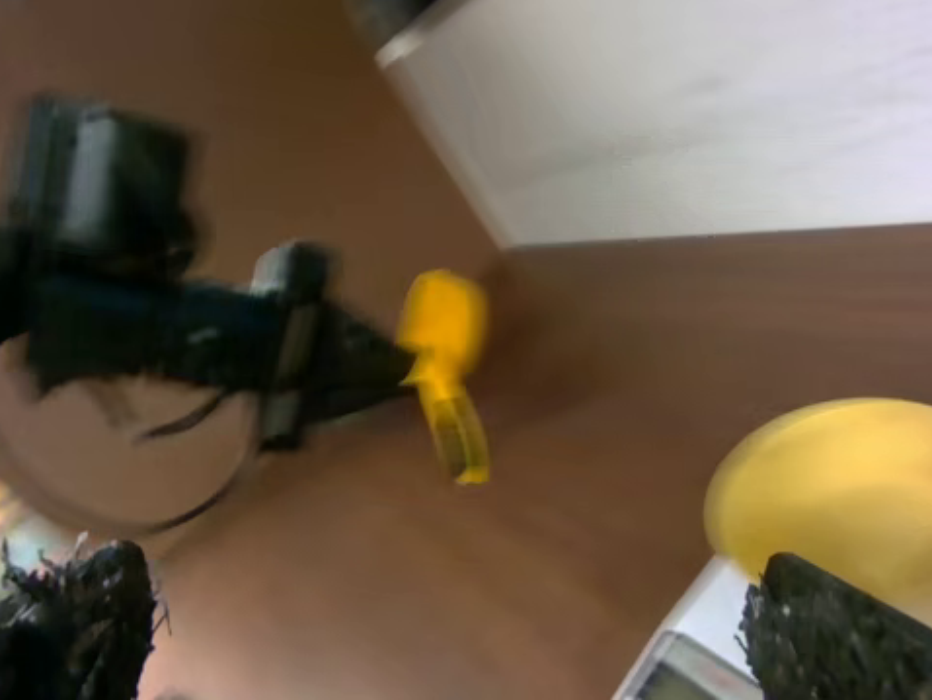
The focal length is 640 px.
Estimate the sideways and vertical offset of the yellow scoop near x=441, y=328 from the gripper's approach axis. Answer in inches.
Shift 0.5 inches to the left and 2.4 inches down.
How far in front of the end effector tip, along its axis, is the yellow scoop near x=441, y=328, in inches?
Estimated 9.6 inches.
